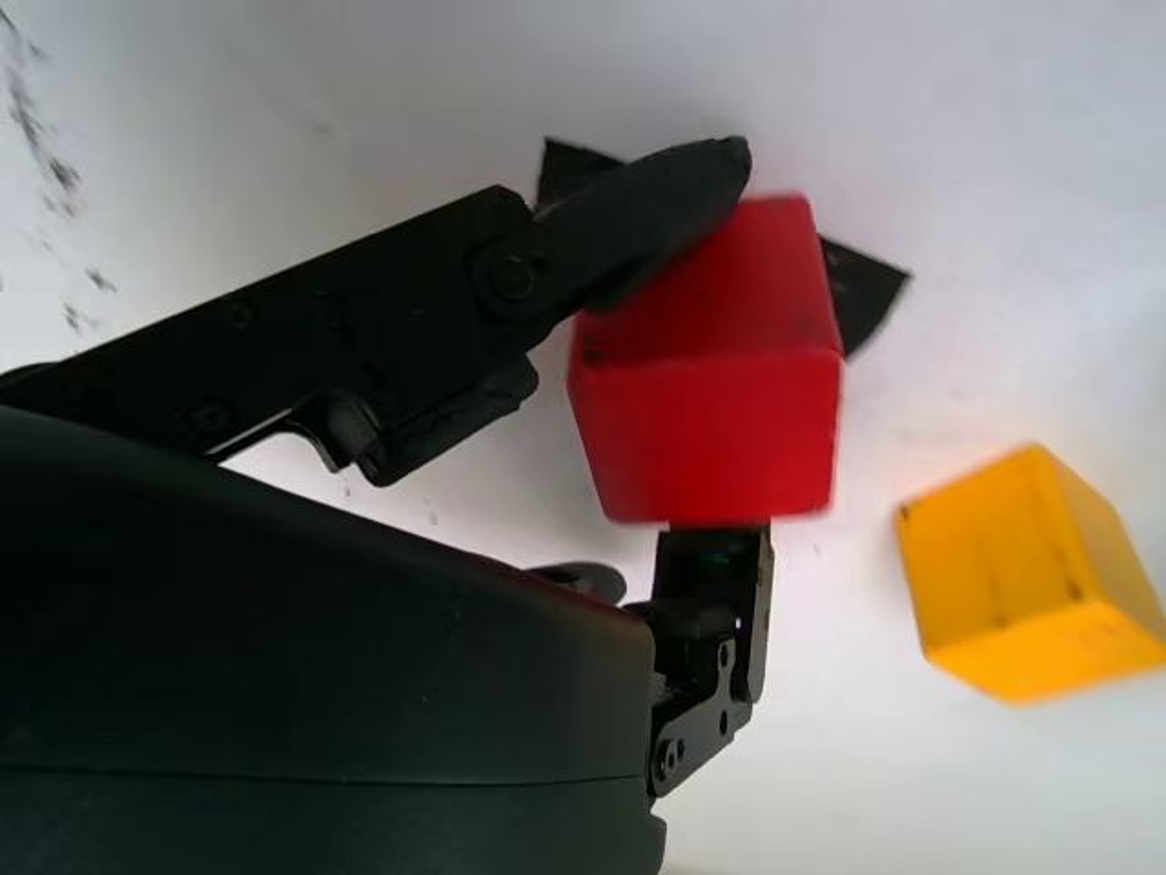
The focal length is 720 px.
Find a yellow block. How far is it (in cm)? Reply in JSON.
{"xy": [1030, 575], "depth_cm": 17.7}
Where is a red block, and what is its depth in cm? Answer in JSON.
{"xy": [709, 387], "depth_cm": 11.7}
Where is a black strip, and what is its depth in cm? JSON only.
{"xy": [857, 274], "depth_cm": 16.0}
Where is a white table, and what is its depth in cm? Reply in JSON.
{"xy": [1021, 148], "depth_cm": 13.6}
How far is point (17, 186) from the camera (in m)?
0.16
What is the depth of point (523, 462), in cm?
22.0
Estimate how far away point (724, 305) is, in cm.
12.2
